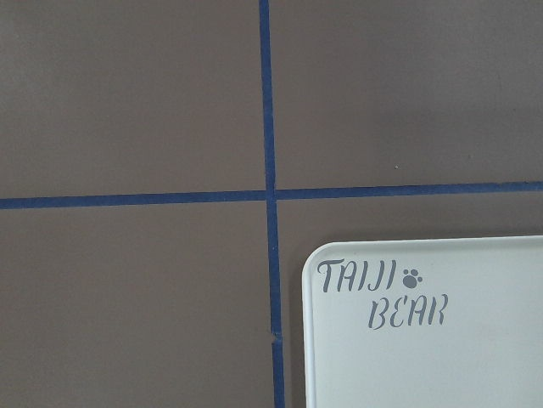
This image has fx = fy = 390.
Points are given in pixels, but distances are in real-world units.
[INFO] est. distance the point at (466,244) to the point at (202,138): 28.4 centimeters
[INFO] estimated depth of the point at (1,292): 36.4 centimeters
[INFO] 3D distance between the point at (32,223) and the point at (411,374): 39.0 centimeters
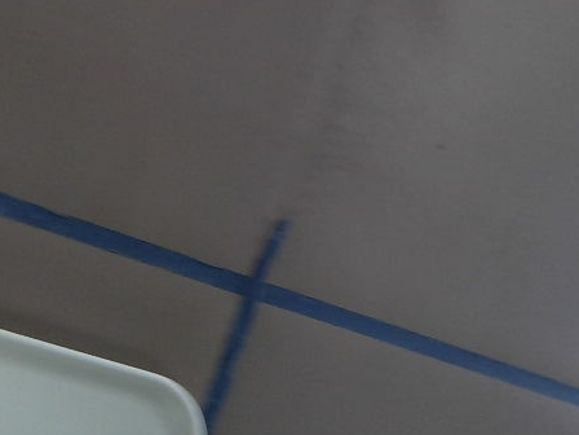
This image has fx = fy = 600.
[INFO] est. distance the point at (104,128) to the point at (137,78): 3.1 centimeters
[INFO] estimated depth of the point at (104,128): 28.7 centimeters
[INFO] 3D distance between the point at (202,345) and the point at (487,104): 22.0 centimeters
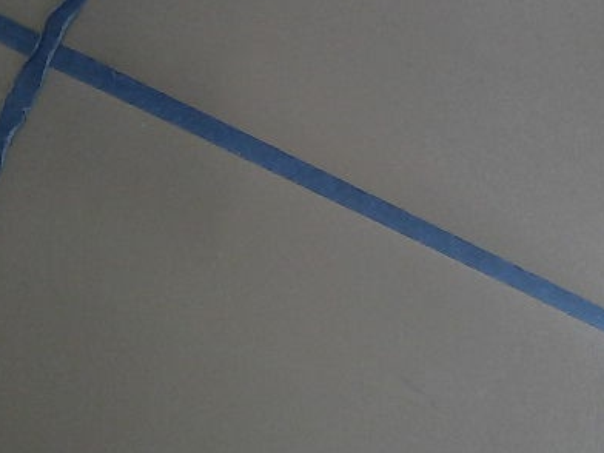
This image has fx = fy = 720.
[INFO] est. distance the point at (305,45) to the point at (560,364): 18.3 centimeters
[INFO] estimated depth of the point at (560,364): 32.4 centimeters
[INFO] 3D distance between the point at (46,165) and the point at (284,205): 9.3 centimeters
